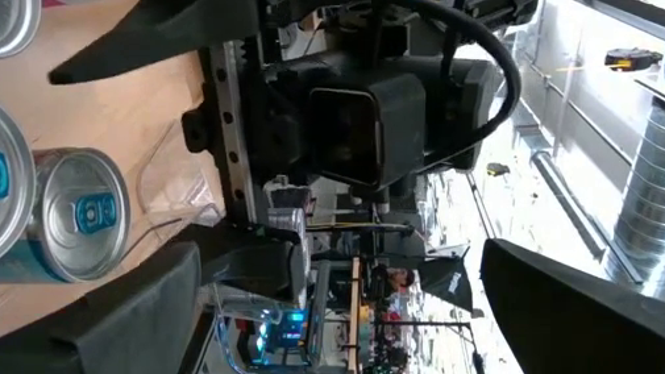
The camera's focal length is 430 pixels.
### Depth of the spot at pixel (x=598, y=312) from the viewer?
7.4 cm

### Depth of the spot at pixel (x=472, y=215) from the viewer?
420.4 cm

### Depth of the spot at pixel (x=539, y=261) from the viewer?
9.2 cm

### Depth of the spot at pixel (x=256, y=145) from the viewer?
21.3 cm

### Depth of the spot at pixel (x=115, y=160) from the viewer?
38.2 cm

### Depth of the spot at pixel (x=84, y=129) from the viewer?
34.1 cm

